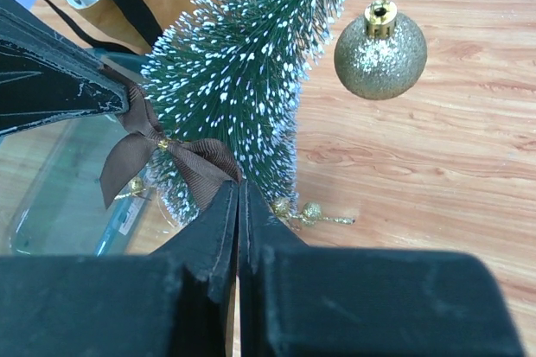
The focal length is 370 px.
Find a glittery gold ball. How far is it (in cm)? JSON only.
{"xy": [379, 63], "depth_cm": 14.8}
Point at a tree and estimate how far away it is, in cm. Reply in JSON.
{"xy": [224, 71], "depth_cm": 15.3}
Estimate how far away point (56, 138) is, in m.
0.623
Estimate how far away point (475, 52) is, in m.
0.510
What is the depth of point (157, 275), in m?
0.034
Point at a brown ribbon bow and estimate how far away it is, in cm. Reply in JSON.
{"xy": [204, 158], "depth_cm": 15.5}
